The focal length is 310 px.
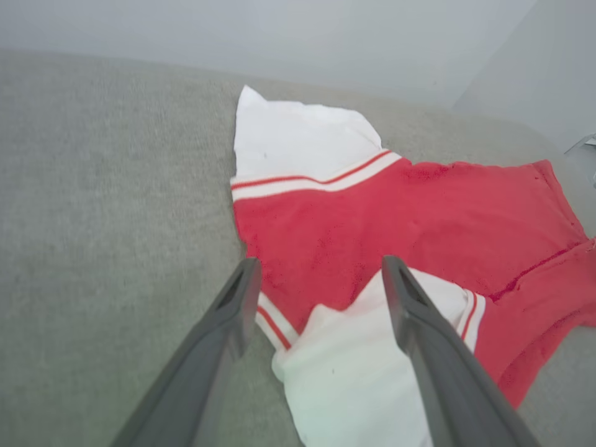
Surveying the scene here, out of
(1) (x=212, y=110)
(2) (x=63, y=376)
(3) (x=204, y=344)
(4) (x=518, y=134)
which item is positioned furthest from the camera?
(4) (x=518, y=134)

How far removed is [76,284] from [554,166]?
62.6cm

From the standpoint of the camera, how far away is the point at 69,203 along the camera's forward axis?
17.9 centimetres

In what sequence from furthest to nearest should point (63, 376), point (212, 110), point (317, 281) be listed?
point (212, 110), point (317, 281), point (63, 376)

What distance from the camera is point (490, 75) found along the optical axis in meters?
0.629

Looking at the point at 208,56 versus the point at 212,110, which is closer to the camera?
the point at 212,110

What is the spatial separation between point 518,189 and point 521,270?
12.6 cm

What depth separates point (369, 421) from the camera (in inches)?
6.00

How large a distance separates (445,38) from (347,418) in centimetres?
62.5

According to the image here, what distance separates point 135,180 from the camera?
198 mm

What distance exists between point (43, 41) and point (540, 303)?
1.963 feet

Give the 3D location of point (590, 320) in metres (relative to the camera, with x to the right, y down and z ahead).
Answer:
(0.276, 0.093, 0.259)

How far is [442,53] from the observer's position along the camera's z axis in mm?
547

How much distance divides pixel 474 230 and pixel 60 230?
0.998ft

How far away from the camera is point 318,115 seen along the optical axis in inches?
11.20

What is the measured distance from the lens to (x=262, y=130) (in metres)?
0.254

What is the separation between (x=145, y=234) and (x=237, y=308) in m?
0.122

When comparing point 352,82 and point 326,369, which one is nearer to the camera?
point 326,369

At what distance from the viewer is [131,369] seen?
0.145 meters

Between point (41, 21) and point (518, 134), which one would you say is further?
point (518, 134)

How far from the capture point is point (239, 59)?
45.2 cm

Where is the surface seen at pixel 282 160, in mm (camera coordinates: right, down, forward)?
(-13, -50, 240)

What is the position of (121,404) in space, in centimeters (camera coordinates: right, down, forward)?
(-7.6, 7.8, 13.8)
